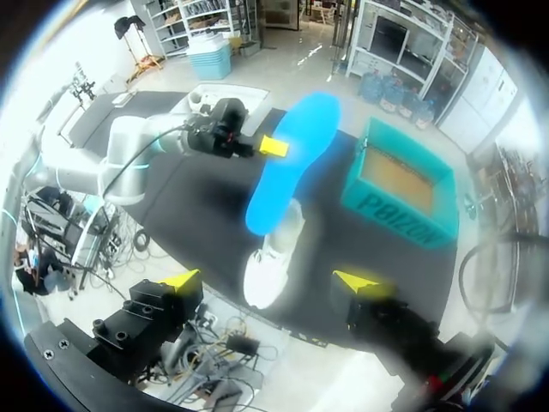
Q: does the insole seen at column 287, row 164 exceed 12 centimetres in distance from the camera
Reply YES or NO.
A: YES
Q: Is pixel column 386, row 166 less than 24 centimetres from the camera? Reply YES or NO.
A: NO
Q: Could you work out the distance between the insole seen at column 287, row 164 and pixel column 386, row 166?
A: 52.4 centimetres
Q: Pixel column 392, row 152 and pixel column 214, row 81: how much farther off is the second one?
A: 155.0 centimetres
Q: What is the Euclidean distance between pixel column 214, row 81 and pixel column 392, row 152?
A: 259.1 centimetres
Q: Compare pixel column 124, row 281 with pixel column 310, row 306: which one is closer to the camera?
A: pixel column 310, row 306
